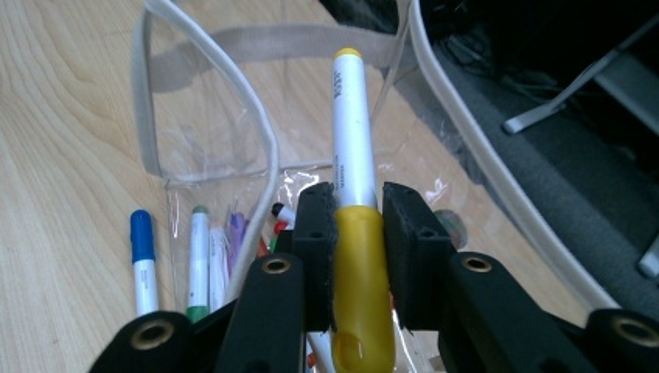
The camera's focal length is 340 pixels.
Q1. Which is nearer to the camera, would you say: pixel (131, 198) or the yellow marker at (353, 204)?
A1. the yellow marker at (353, 204)

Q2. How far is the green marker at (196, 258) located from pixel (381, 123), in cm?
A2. ~27.7 cm

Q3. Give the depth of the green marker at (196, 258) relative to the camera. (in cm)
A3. ~28.0 cm

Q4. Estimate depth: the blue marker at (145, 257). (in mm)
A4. ~270 mm

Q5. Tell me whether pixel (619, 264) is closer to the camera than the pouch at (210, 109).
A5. no

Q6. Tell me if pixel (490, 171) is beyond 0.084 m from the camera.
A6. yes

